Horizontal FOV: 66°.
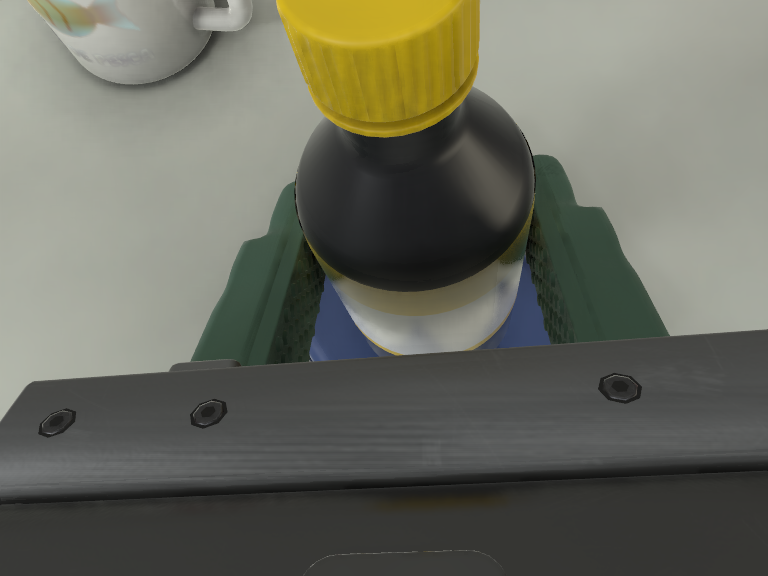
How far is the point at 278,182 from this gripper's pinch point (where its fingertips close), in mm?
155

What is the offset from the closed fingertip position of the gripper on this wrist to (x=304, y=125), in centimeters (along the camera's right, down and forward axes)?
(-5.1, -6.1, 14.7)

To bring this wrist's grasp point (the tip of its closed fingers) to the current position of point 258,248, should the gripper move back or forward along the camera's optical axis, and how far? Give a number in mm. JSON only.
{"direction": "back", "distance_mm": 30}

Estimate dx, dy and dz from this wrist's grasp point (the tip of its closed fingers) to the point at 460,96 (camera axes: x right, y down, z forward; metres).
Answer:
(0.002, -0.005, -0.071)

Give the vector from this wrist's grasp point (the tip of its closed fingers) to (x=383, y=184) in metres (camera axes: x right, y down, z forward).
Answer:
(-0.010, 0.005, -0.056)

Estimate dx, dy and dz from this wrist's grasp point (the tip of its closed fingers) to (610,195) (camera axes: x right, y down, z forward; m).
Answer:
(0.101, -0.022, 0.129)

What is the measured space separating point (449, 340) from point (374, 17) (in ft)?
0.302

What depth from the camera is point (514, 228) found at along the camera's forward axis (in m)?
0.118

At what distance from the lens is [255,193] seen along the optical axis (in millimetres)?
299

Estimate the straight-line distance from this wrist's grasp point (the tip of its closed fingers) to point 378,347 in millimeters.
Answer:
45

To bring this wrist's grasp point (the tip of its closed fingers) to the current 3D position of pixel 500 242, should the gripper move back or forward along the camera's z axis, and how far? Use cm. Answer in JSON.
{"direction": "back", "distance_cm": 4.5}

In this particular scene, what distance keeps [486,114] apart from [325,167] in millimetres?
33

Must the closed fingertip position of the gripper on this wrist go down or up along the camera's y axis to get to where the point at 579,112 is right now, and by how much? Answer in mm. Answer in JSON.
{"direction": "up", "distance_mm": 66}

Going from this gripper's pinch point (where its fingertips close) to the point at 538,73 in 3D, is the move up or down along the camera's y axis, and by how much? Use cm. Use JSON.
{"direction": "up", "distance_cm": 8.9}

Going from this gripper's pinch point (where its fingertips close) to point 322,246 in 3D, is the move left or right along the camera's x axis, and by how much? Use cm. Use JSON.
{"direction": "left", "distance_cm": 2.3}

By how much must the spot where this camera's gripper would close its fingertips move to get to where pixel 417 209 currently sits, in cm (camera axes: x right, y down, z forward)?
(-0.4, 0.9, -5.4)

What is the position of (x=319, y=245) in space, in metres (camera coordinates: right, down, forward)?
(-0.013, -0.009, 0.122)

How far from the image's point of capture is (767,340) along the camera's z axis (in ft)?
0.237

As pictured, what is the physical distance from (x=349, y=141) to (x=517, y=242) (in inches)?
1.64

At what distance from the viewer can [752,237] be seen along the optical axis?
281 mm
